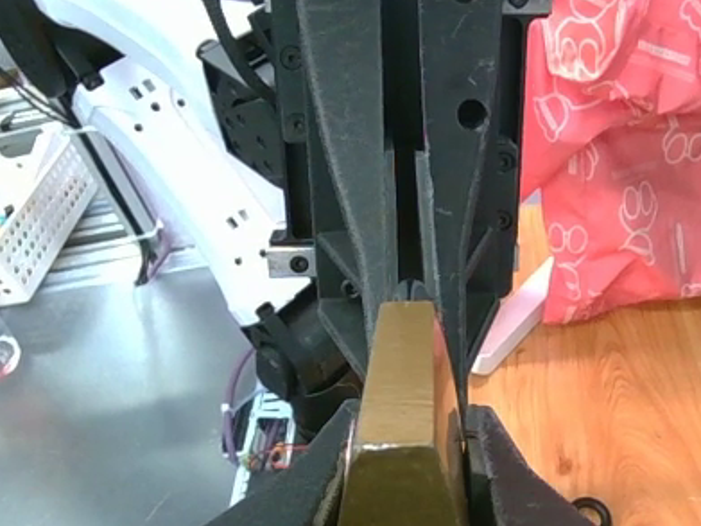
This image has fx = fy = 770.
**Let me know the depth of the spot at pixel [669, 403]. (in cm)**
57.8 cm

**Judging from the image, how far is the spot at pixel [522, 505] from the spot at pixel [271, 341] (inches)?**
18.6 in

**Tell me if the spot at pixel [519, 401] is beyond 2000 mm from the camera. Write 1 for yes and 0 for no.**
0

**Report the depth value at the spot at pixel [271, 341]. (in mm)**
556 mm

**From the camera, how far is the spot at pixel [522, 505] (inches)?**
3.5 in

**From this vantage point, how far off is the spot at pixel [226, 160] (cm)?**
55.3 cm

